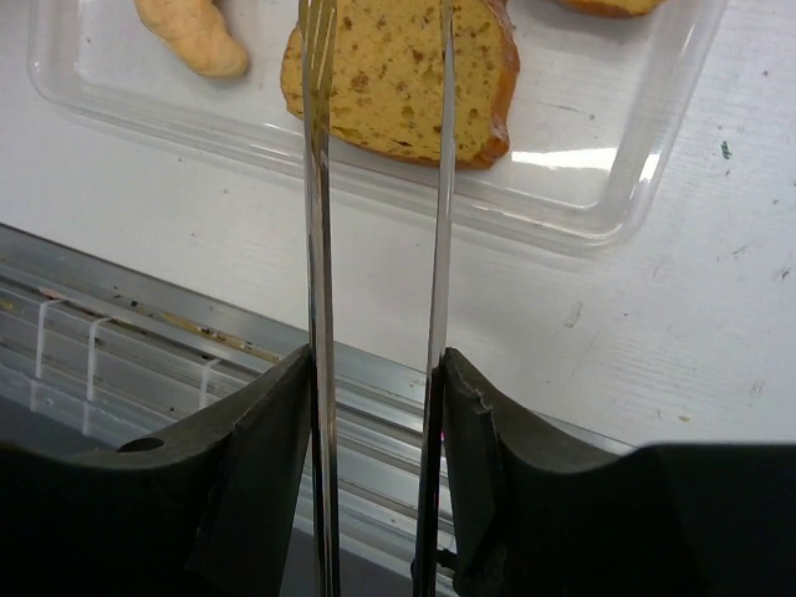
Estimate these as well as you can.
If the image centre were the origin and the x-axis pointed left, would the metal rail at column 149, row 336's x value be positive or negative? -> positive
Looking from the camera, where would a wedge on the metal rail at column 149, row 336 stop it from drifting sideways into the brown toast slice at column 398, row 62, right or left? -> right
Were the photo printed and hung upside down on a wall, which of the metal rail at column 149, row 336 or the brown toast slice at column 398, row 62 would be seen nearer the floor? -> the brown toast slice
If the photo is revealed on screen with a downward wipe, which of the metal rail at column 149, row 336 or the brown toast slice at column 398, row 62 shows up first? -> the brown toast slice
